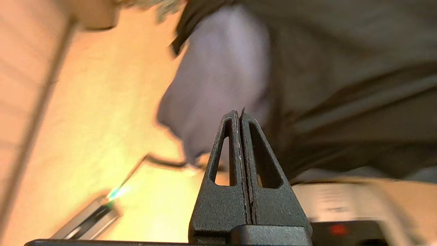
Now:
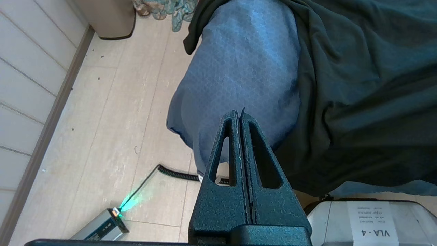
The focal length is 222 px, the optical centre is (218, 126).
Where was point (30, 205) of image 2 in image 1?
[21, 196]
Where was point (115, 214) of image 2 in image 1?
[107, 201]
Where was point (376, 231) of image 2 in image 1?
[337, 208]
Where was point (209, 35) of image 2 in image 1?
[195, 44]
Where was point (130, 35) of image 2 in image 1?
[113, 26]
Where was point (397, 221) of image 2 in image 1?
[355, 199]
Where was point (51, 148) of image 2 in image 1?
[39, 140]
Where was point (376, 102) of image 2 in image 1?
[327, 108]
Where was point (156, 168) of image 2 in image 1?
[146, 158]
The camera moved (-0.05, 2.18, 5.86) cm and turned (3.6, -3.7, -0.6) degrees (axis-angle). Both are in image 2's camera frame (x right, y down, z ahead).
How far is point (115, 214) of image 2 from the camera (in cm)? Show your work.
Match in image 1: (107, 201)
Lens distortion: small
Corrected for the turn = (107, 201) rotated by (-3.6, 3.7, 0.6) degrees = (121, 213)
Disparity in x = 121 - 115 = 6 px, too small to triangulate
Estimated depth ~ 82.7 cm
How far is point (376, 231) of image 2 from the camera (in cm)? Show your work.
Match in image 1: (337, 208)
Lens distortion: small
Corrected for the turn = (337, 208) rotated by (-3.6, 3.7, 0.6) degrees = (359, 229)
Disparity in x = 359 - 376 = -17 px
Pixels from centre = 359 - 218 = 141 px
Depth = (focal length * move right - pixels from centre * move ahead) / disparity = (222 * (-0.05) - 141 * 5.86) / (-17) = (-11.1 - 826.26) / (-17) = -837.36 / (-17) = 49.3 cm
